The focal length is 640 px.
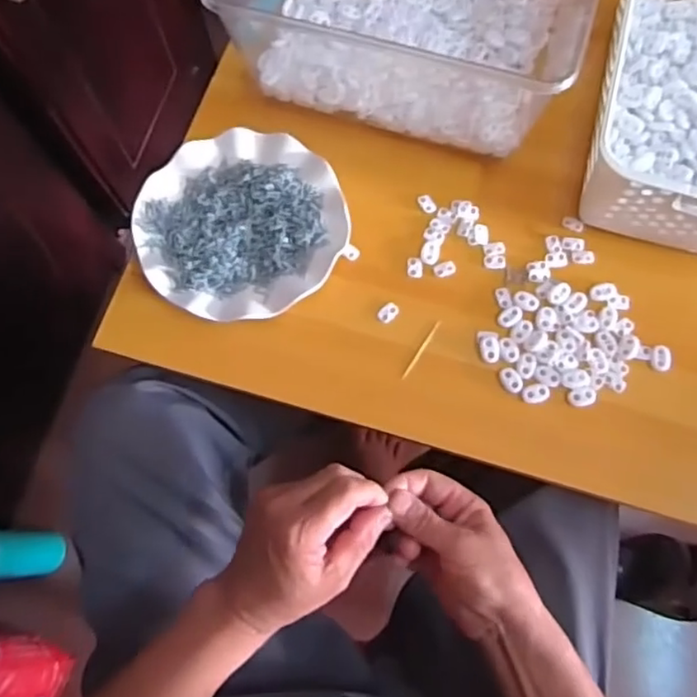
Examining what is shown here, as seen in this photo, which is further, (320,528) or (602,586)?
(602,586)

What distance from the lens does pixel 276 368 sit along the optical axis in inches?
21.39

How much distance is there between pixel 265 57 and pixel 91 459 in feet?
1.303

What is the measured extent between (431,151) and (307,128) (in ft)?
0.393

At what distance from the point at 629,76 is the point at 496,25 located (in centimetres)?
13.9

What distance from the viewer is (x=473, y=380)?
1.766 ft

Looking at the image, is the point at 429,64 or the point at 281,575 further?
the point at 429,64

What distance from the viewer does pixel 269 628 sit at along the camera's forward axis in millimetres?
447

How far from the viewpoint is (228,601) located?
44.5 centimetres

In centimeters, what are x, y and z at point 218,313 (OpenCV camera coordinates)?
(-11.0, -3.0, 53.7)

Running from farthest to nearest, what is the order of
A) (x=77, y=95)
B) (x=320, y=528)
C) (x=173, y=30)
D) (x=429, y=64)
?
(x=173, y=30)
(x=77, y=95)
(x=429, y=64)
(x=320, y=528)

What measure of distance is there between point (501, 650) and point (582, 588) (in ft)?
0.425

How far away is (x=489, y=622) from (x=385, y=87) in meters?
0.453

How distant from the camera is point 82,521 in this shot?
0.551 m

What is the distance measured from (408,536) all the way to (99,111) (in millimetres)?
679

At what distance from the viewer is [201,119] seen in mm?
612

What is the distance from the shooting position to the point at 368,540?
450 mm

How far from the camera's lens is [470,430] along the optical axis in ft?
1.758

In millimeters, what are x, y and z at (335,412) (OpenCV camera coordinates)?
(-11, 53, 545)

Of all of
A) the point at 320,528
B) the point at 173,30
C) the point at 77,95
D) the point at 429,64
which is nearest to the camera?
the point at 320,528

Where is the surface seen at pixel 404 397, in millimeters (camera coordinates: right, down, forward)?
(47, 40, 541)

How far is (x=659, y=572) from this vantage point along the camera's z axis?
89.2cm

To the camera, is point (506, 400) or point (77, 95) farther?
point (77, 95)
